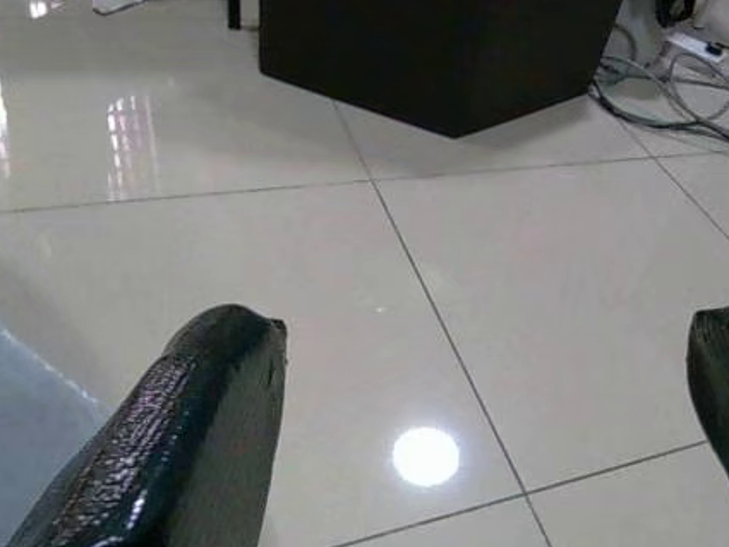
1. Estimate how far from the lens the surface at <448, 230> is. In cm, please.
Roughly 96.8 cm from the viewpoint.
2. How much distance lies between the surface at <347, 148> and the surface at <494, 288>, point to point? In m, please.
It comes to 0.340 m.
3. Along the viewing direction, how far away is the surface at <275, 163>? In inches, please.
The depth is 40.7 in.
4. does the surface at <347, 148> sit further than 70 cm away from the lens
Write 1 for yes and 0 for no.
1
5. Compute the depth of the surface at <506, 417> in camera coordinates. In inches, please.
That's 30.1 in.
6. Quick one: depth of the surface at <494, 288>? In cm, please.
It's about 90.0 cm away.
